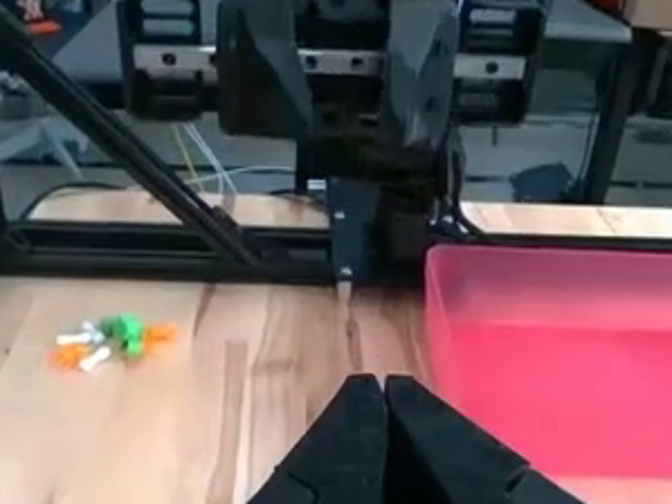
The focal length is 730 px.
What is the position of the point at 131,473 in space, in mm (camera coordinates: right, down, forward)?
(-124, 134, 432)

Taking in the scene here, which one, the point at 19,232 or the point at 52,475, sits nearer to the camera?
the point at 52,475

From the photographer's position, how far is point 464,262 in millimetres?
587

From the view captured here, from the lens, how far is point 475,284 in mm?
595

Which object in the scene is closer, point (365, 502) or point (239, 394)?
point (365, 502)

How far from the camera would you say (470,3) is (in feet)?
1.09

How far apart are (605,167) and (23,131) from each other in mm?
2266

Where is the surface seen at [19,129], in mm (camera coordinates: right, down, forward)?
(-1304, -502, 2982)

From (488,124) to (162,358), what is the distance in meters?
0.31

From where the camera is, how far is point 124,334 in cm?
54.0

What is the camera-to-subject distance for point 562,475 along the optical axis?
45.4 centimetres

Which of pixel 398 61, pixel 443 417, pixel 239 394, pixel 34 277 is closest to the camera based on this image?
pixel 443 417

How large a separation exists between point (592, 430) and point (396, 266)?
24.5 cm

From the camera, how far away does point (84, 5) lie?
2837mm

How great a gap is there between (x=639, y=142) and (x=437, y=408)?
3782mm

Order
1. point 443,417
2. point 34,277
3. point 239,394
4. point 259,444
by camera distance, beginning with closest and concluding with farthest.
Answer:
point 443,417
point 259,444
point 239,394
point 34,277

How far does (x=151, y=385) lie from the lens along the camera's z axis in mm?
505

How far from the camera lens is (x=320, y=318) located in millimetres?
594

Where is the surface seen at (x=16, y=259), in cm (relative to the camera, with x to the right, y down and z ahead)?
(-27.3, 0.7, 61.6)

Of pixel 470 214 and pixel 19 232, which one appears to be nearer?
pixel 19 232

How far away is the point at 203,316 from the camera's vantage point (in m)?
0.59

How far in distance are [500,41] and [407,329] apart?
302mm

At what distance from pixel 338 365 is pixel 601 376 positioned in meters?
0.20
